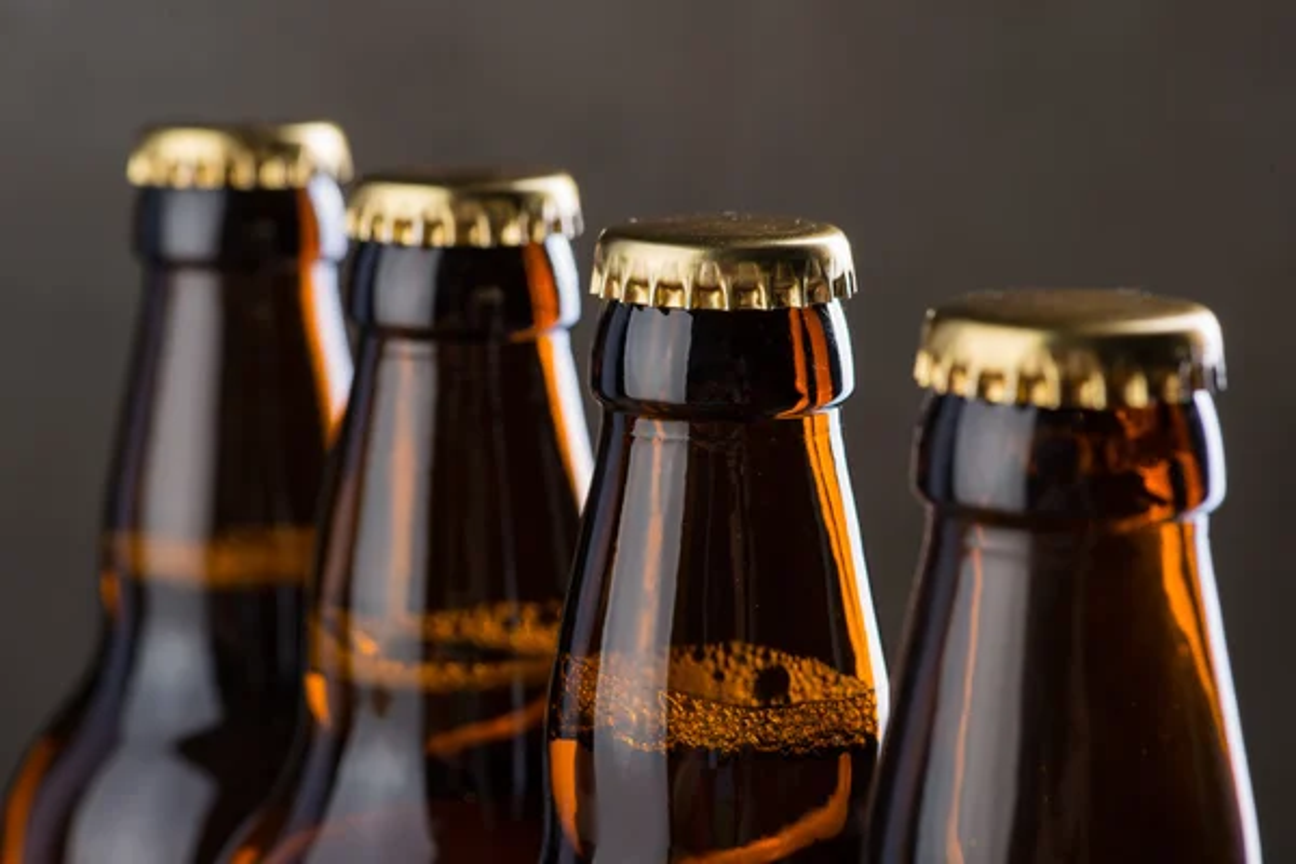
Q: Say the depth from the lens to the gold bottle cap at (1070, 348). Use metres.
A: 0.286 m
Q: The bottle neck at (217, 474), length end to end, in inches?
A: 3.3 in
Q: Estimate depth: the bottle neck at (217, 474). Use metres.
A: 0.432 m
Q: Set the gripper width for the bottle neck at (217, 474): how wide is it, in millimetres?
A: 32 mm
